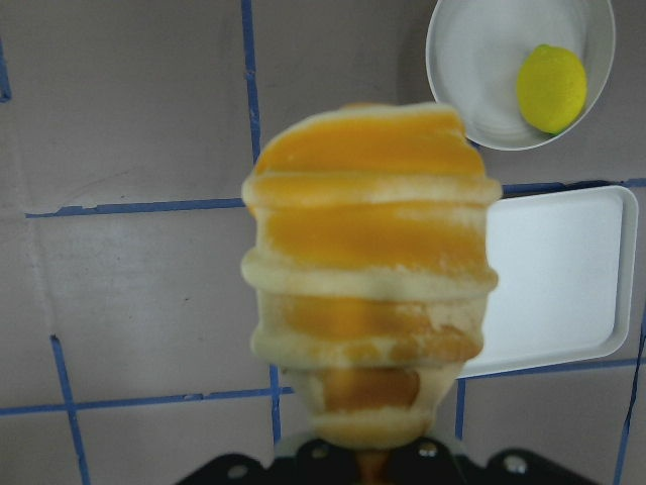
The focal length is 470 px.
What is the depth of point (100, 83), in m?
0.464
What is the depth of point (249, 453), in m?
0.597
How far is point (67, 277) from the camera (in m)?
0.511
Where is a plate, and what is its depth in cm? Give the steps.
Location: (480, 40)
Endpoints: (428, 75), (608, 75)
Size in pixels = 608 - 428 = 180 px
Physical size: about 19.0 cm
Depth = focal length * physical size / size in pixels = 470 * 19.0 / 180 = 49.6 cm
